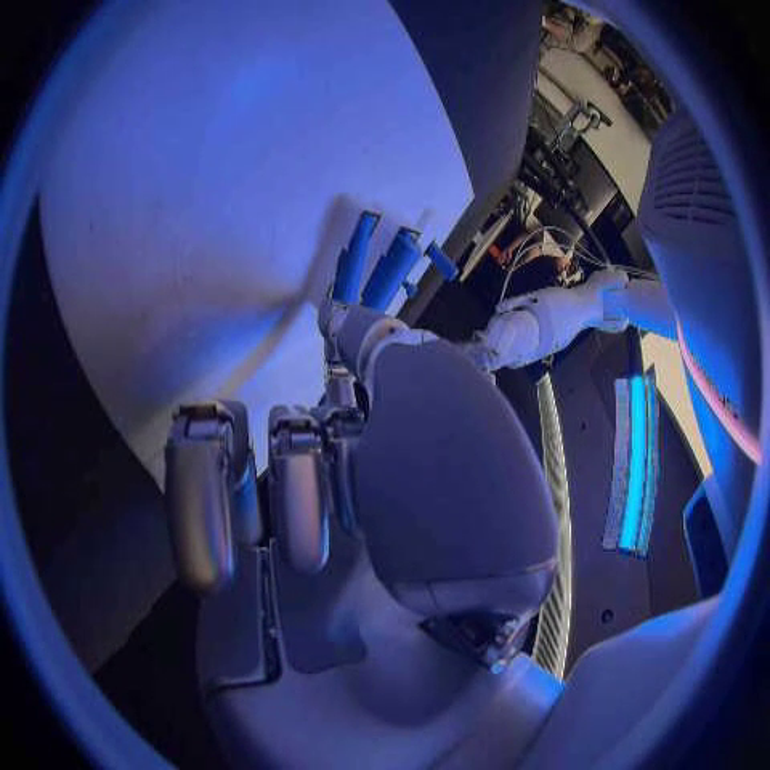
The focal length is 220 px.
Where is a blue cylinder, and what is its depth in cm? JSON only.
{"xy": [401, 255], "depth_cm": 12.6}
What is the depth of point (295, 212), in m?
0.074
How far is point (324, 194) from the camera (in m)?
0.079
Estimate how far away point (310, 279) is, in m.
0.114
